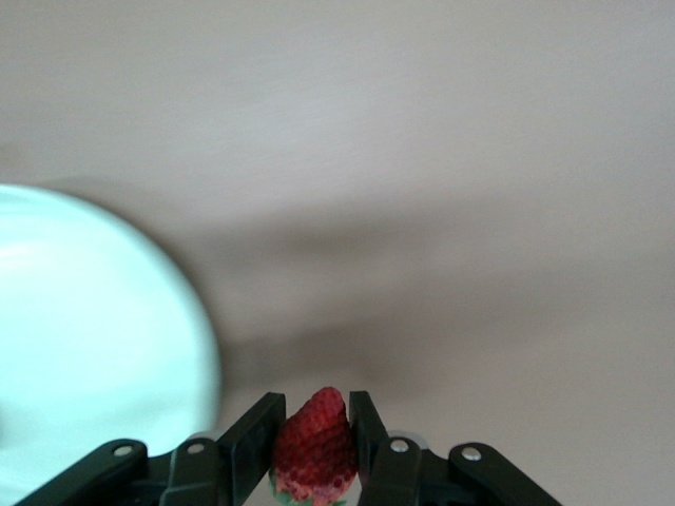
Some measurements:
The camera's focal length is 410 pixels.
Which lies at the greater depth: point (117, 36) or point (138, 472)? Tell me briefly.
Of point (117, 36) and point (138, 472), the more remote from the camera is point (117, 36).

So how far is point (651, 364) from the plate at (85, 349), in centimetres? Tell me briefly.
Measured point to point, point (651, 364) and the plate at (85, 349) are 34.4 centimeters apart.

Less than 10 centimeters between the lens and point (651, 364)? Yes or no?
no

